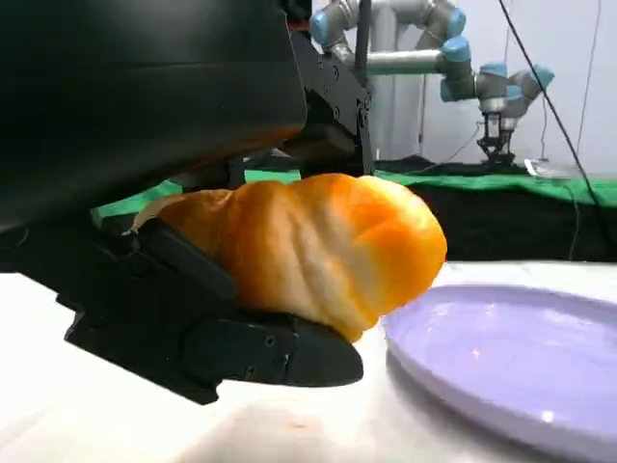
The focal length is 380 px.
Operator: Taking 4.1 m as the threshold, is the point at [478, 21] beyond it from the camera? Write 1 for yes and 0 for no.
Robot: 0
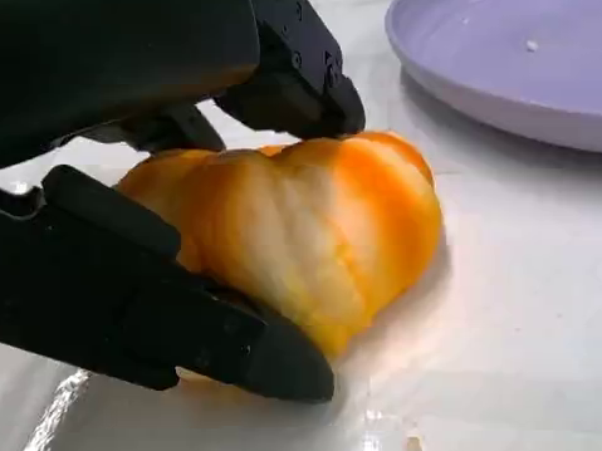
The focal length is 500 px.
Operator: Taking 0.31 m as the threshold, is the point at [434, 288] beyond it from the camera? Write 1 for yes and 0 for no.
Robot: 0
